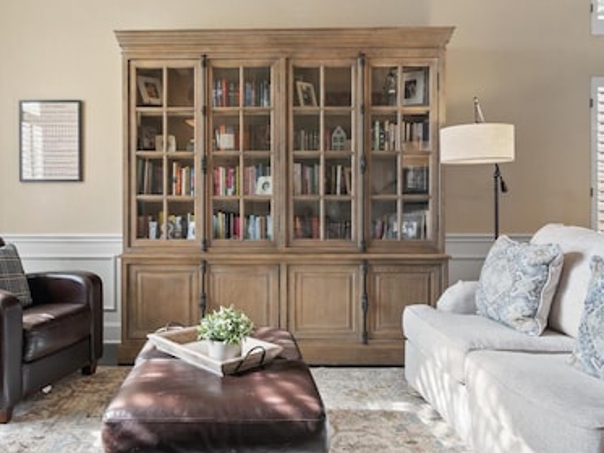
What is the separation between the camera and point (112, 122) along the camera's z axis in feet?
12.7

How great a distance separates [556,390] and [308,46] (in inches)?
95.3

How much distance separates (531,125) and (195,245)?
2.50 meters

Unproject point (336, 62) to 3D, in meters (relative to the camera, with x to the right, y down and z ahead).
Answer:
(0.20, -1.05, 3.58)

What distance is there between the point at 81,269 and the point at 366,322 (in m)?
2.03

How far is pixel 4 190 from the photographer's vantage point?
3.81 meters

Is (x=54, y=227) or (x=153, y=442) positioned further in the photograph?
(x=54, y=227)

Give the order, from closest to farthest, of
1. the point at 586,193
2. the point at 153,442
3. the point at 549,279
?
the point at 153,442 < the point at 549,279 < the point at 586,193

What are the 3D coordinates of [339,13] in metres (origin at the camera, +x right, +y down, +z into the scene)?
(0.25, -1.50, 3.95)

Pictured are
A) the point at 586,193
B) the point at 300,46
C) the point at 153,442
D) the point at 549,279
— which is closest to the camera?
the point at 153,442

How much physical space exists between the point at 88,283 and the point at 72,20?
1.94m

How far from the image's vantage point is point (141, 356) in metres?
2.24

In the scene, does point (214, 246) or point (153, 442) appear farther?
point (214, 246)

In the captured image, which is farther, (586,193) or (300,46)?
(586,193)

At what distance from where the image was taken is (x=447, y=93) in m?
4.04

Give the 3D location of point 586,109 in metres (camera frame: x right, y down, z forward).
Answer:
(1.95, -0.83, 4.17)

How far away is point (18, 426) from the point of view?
8.32ft

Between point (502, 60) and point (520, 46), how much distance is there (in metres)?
0.16

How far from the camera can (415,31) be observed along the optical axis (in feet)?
11.7

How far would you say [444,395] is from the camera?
9.05 feet

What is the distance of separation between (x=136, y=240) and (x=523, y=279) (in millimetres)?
2198

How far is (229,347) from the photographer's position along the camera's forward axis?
6.96ft

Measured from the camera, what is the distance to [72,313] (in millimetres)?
3025
